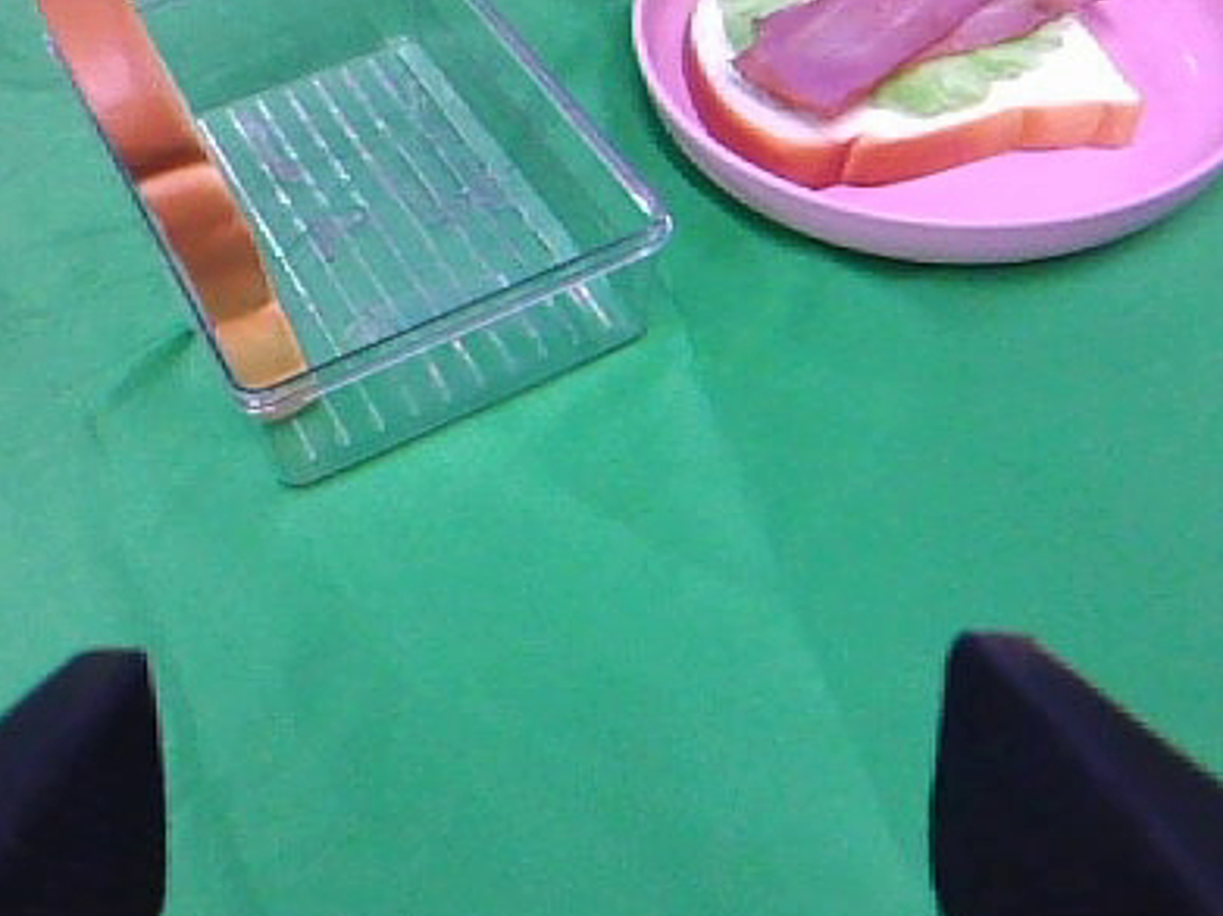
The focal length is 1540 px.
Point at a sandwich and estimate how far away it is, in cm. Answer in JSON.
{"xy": [899, 39], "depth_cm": 50.0}
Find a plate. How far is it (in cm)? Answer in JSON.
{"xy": [1190, 29], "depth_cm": 53.3}
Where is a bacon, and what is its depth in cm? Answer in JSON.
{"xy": [821, 51], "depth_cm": 50.2}
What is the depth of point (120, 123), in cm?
37.1
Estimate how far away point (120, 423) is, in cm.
46.1
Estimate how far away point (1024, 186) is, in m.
0.503
